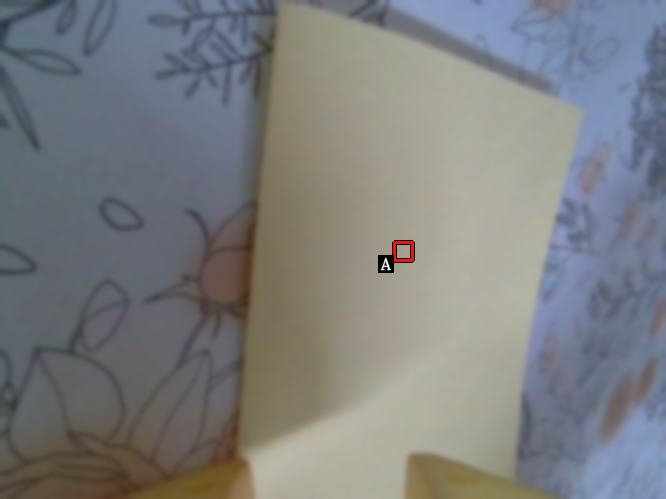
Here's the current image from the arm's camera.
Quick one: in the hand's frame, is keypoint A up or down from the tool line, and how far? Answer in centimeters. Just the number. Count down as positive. -3.5
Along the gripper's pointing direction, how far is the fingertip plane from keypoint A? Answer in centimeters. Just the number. 3.1
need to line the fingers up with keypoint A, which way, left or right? right
